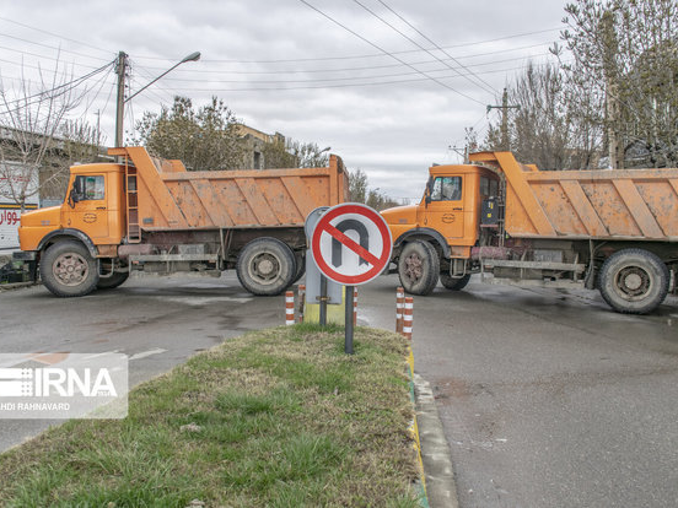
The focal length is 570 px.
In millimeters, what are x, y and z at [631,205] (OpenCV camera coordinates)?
(5256, -870, 10167)

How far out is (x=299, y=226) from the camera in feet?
40.7

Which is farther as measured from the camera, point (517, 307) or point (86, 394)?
point (517, 307)

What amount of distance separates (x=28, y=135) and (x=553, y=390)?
59.3 feet

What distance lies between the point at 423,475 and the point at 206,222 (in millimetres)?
10195

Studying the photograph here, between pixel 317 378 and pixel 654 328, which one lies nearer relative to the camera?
pixel 317 378

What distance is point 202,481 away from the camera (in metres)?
2.87

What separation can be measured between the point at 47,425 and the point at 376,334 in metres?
3.33

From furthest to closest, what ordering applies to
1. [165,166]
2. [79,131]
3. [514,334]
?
[79,131], [165,166], [514,334]

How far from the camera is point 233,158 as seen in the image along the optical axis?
74.8ft

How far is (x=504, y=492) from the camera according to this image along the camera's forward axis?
3.39m

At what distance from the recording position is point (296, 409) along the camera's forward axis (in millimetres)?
3893

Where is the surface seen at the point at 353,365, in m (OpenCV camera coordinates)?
(0.12, 0.97, 5.02)

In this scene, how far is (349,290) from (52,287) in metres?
9.65

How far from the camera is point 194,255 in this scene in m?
12.8

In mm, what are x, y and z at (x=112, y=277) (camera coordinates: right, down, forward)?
(-5423, 574, 13867)

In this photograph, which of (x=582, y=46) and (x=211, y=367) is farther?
(x=582, y=46)

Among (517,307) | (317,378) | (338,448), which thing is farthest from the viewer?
(517,307)

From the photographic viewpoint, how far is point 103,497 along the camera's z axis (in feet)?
8.70

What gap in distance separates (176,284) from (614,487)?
523 inches

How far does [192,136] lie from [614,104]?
14211 mm

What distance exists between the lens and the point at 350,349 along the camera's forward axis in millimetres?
5339

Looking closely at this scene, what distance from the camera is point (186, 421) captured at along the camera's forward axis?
3.69 m
